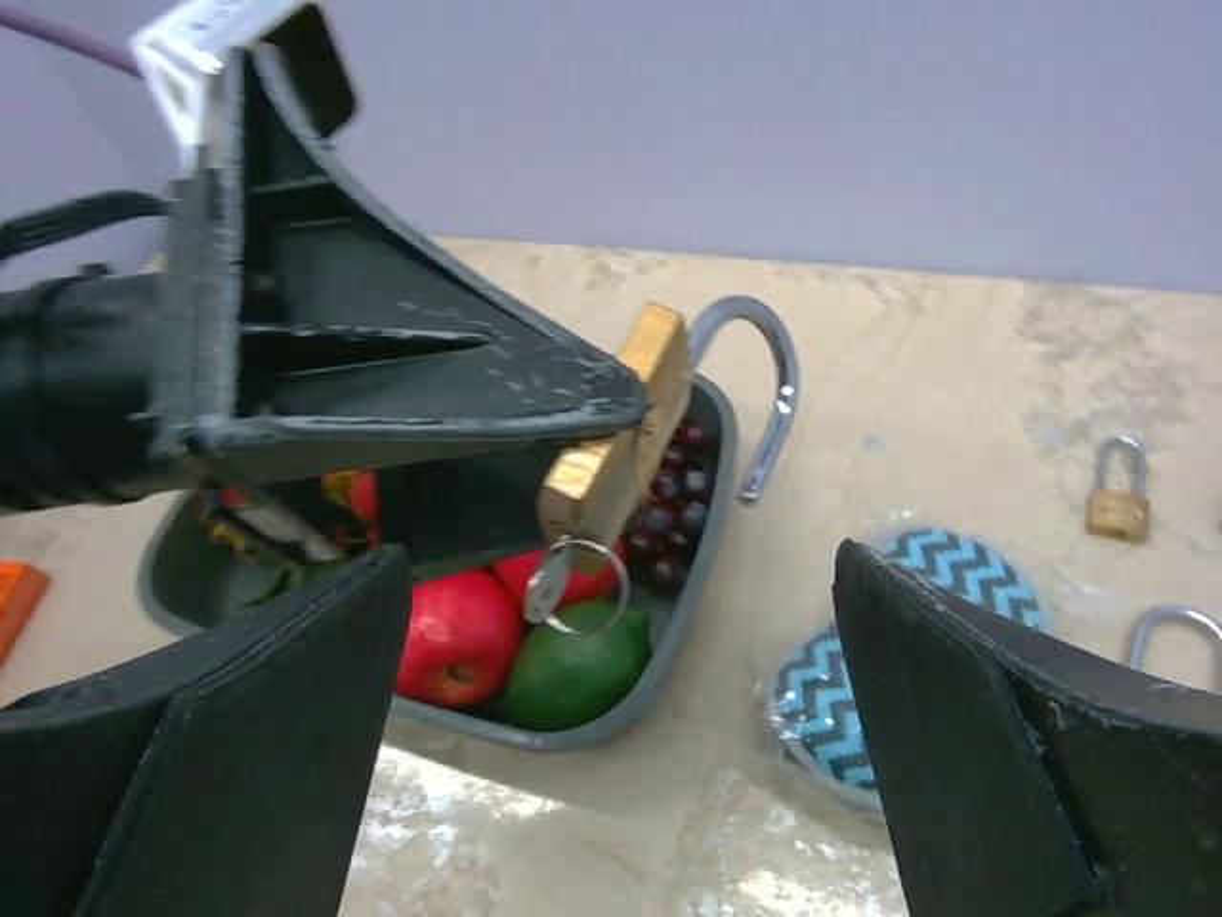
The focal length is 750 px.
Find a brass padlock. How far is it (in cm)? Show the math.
Position in the image: (1117, 514)
Endpoints: (1095, 489), (1144, 489)
Size in pixels = 1144 − 1095 = 49 px
Actual size ≈ 2.8 cm
Depth = focal length × actual size ÷ size in pixels = 750 × 2.8 ÷ 49 = 42.9 cm
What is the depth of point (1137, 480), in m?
0.449
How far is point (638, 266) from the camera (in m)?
0.651
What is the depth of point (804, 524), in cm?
47.3
